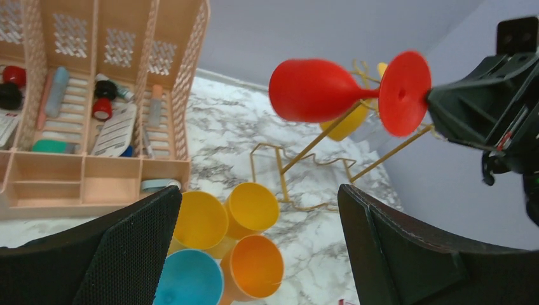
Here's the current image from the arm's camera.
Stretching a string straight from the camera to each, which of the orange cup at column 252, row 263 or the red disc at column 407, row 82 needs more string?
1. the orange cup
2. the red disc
1. the orange cup
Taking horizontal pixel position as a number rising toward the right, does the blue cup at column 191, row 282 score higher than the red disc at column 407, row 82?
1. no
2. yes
1. no
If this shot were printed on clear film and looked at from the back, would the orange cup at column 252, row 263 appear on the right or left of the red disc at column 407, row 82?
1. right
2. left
1. right
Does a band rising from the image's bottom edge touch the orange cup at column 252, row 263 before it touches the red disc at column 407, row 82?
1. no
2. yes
2. yes
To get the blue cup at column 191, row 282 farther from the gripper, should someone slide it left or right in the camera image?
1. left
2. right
1. left
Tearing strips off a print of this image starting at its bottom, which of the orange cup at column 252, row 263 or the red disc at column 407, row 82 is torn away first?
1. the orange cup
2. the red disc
1. the orange cup
